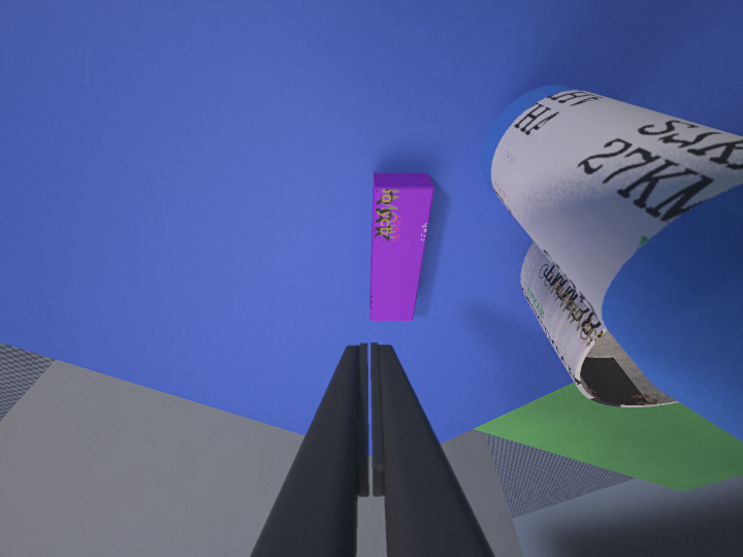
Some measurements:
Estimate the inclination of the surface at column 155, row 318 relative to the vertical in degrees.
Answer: 90
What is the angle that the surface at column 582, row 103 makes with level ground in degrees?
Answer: 90
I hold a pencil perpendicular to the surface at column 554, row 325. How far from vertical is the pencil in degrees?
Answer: 89
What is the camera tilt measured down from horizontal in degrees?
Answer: 50
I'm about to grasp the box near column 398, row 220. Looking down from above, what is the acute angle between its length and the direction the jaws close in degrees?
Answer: 88
